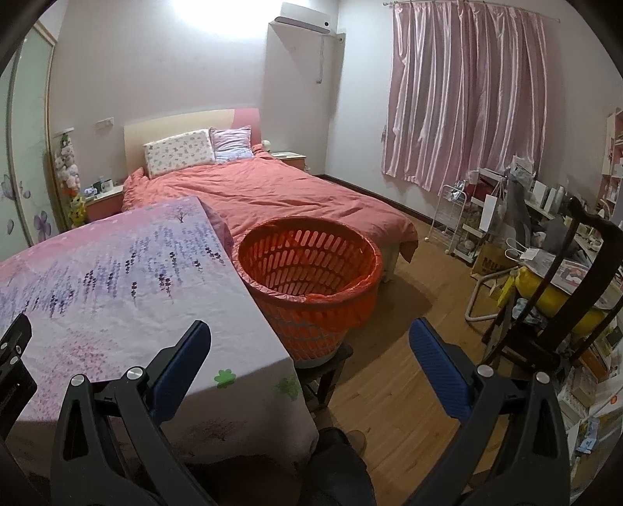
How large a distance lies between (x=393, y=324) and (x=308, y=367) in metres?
0.83

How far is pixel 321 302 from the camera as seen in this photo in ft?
1.06

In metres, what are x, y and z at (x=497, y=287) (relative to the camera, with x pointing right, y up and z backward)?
(1.325, -0.240, -1.335)

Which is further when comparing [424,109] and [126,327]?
[424,109]

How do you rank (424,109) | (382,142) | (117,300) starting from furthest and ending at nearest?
(382,142), (424,109), (117,300)

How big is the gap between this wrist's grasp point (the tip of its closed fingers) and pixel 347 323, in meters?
0.25

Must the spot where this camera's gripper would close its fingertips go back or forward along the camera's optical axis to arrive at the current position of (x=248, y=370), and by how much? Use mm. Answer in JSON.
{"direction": "forward", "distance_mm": 87}

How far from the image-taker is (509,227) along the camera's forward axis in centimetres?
129.2

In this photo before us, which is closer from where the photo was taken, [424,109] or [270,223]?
[270,223]

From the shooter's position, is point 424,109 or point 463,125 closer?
point 463,125

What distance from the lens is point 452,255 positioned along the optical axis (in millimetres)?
1810

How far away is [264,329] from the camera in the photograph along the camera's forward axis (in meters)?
0.27

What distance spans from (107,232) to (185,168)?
1.74m

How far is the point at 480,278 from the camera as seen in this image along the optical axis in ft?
4.82

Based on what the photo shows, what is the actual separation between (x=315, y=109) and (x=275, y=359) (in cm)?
320.1

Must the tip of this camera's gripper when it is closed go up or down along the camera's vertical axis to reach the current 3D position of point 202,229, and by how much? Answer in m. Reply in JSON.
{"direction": "up", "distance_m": 0.086}

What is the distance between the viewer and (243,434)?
23.1 centimetres

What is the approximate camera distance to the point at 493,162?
5.116ft

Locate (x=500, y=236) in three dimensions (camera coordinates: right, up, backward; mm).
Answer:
(1385, 129, -1368)

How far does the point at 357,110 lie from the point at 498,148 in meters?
1.76

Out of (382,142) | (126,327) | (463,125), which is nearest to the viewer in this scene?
(126,327)

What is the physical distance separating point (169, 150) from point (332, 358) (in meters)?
2.18

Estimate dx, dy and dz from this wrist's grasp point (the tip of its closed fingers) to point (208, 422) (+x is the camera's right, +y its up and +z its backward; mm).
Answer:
(-115, -148, -67)

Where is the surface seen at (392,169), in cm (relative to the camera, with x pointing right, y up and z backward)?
(88.7, 93.1, -244.3)

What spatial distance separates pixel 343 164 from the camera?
304.5cm

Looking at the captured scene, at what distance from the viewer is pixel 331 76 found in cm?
259.6

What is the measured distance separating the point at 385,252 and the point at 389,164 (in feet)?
5.24
